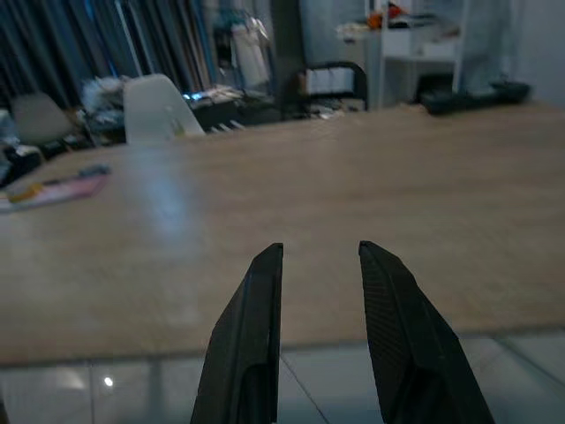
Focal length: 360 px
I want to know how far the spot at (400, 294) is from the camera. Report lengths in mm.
80 millimeters.
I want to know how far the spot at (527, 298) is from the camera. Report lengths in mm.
269 millimeters.
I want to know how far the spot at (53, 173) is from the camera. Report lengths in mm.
754 millimeters.
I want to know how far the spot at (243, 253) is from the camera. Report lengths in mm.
382 millimeters.
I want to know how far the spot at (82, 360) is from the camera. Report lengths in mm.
284 millimeters.
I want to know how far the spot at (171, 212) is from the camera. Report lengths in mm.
499 millimeters.
